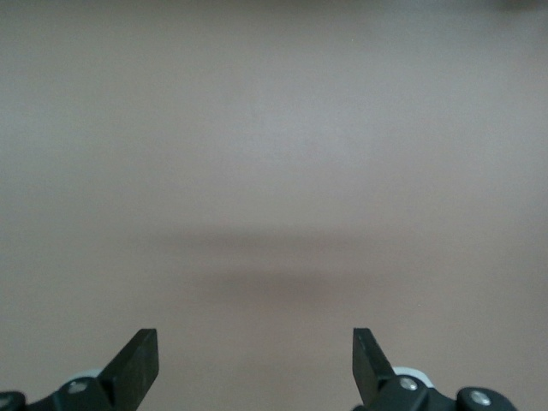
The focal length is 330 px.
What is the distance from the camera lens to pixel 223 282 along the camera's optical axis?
1.848 ft

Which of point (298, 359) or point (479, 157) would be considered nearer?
point (479, 157)

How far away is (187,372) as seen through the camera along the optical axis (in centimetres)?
58.1

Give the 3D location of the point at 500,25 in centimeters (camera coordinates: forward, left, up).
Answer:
(51.0, -34.7, 28.5)

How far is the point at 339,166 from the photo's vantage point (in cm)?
53.9

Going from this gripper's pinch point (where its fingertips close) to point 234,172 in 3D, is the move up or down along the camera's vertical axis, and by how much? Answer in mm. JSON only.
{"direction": "up", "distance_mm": 122}

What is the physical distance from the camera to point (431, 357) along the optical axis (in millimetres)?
568

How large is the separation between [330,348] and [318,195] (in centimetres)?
26.4

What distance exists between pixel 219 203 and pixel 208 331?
0.224 m

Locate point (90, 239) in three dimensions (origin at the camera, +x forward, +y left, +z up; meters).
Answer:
(0.561, 0.317, -0.051)

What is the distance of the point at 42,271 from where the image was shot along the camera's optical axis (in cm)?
56.9

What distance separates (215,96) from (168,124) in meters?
0.089

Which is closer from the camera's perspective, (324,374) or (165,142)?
(165,142)

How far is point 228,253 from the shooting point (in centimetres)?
55.8

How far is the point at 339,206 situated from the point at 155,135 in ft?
1.059

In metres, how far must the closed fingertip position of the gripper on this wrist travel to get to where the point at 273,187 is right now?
0.393

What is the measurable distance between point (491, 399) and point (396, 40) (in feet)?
1.788

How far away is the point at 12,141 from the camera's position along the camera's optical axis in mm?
546

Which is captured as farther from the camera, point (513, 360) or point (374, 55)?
point (513, 360)

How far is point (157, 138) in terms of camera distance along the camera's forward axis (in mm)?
540

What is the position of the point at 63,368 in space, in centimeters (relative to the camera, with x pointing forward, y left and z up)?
(58.6, 38.0, -28.4)

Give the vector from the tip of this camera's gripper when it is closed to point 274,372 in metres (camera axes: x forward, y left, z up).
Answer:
(0.414, -0.006, -0.224)

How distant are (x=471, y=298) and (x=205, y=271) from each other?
0.453 meters

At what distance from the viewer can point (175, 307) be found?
570mm

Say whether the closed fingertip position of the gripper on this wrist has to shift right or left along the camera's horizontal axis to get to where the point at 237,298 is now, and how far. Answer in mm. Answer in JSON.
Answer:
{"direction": "left", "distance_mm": 56}
